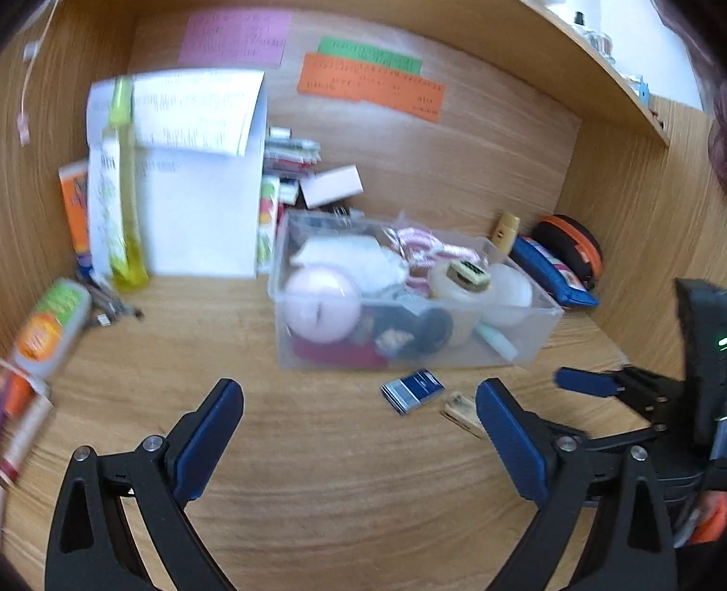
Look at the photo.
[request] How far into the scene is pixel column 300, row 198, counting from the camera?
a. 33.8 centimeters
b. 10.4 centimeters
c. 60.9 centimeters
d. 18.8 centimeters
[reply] a. 33.8 centimeters
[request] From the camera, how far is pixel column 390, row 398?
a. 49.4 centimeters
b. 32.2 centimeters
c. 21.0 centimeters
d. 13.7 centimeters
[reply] c. 21.0 centimeters
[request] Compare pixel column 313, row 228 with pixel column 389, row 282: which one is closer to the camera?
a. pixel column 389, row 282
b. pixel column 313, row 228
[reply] a. pixel column 389, row 282
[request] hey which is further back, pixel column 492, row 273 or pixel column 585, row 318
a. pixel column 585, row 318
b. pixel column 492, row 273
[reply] a. pixel column 585, row 318
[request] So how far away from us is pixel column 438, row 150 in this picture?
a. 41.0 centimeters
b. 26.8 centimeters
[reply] a. 41.0 centimeters
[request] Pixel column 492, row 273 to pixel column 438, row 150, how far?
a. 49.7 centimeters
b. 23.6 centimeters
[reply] b. 23.6 centimeters
